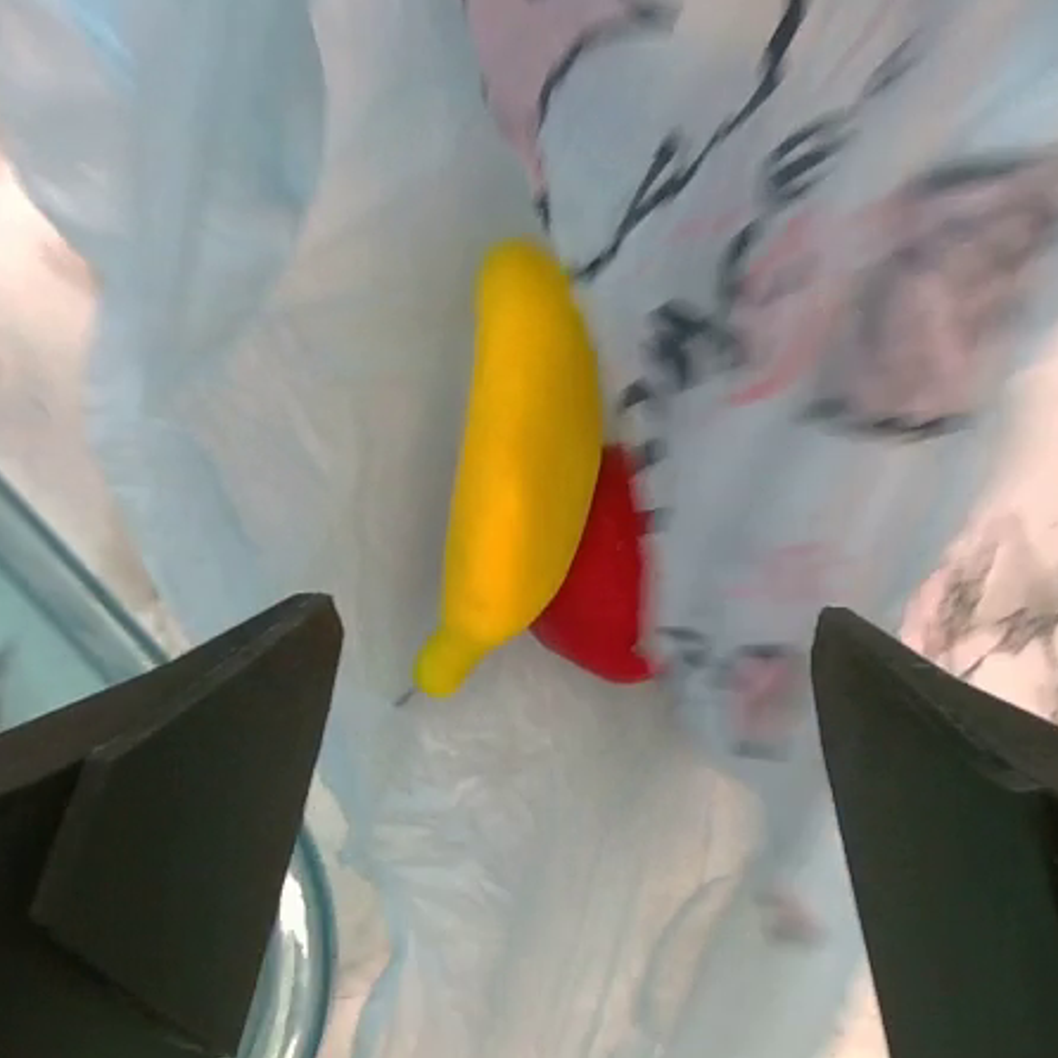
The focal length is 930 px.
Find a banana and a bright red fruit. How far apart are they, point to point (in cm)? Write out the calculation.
Banana: pixel (532, 444), depth ~ 24.6 cm
Bright red fruit: pixel (589, 622), depth ~ 27.4 cm
Gap across the image ~ 5.2 cm
Depth gap = 27.4 - 24.6 = 2.8 cm
Total distance = sqrt(gap across the image**2 + depth gap**2) = sqrt(5.2**2 + 2.8**2) = 5.9 cm
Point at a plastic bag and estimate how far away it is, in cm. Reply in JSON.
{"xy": [553, 829], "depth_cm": 32.3}
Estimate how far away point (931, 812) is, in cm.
9.3
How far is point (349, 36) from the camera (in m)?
0.35
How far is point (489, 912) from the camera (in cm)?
31.7
